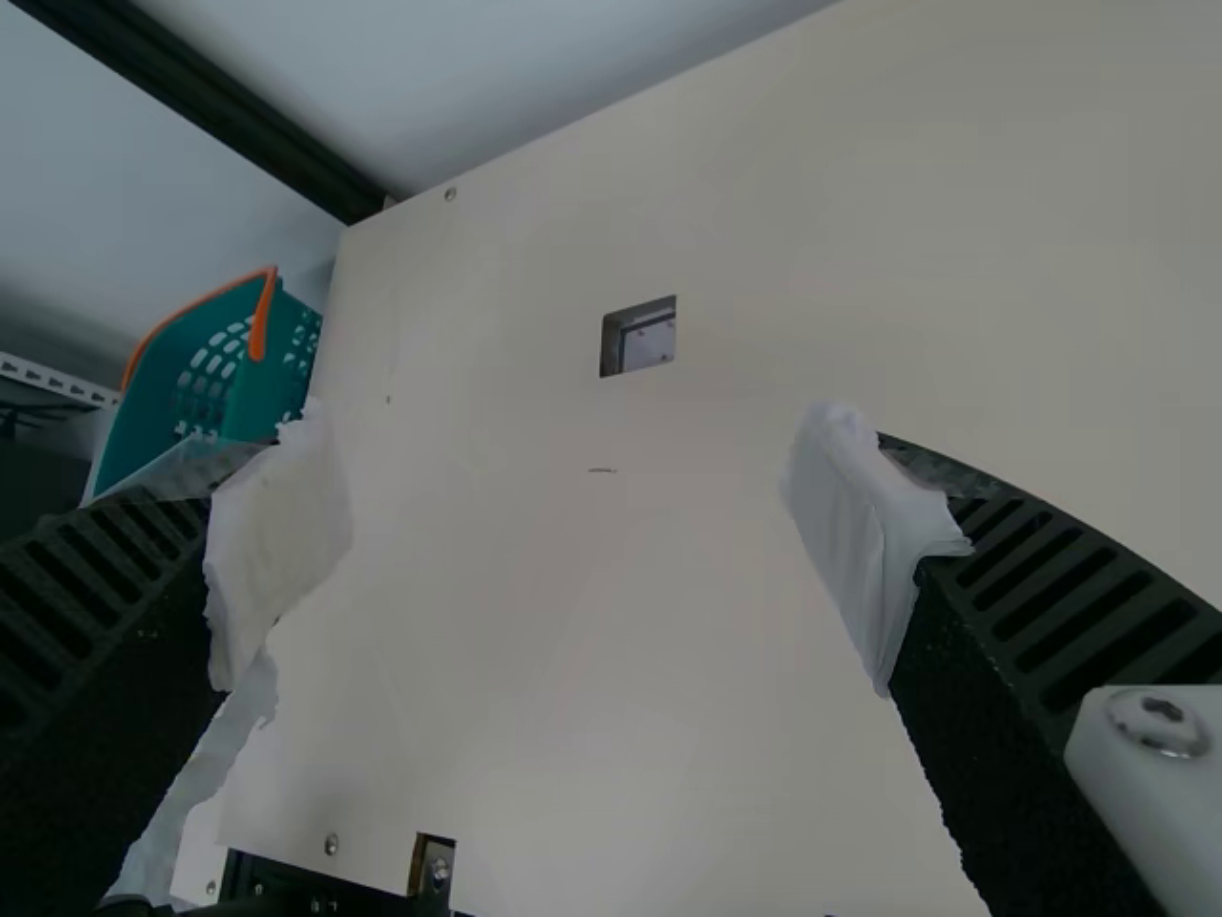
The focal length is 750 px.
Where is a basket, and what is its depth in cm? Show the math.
Pixel: (159, 409)
Opposite edges: (109, 428), (319, 330)
Apparent size = sqrt((319 - 109)**2 + (428 - 330)**2) = 232 px
Physical size ~ 26.4 cm
Depth = focal length * physical size / apparent size = 750 * 26.4 / 232 = 85.3 cm
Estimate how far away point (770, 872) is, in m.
0.380
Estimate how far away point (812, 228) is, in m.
0.476
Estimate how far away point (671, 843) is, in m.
0.414
